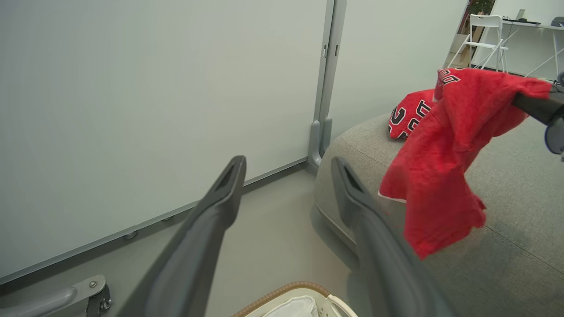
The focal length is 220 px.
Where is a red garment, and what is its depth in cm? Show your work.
Pixel: (416, 105)
Edges: (390, 135), (428, 89)
Span in pixels = √((428 − 390)² + (135 − 89)²) = 60 px
Real span ≈ 12.0 cm
Depth = focal length × real span ÷ span in pixels = 220 × 12.0 ÷ 60 = 44.0 cm
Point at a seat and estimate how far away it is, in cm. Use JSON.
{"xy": [488, 21], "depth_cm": 235.2}
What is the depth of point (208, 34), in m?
0.474
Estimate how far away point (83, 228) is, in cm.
49.7
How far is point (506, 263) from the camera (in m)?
0.292
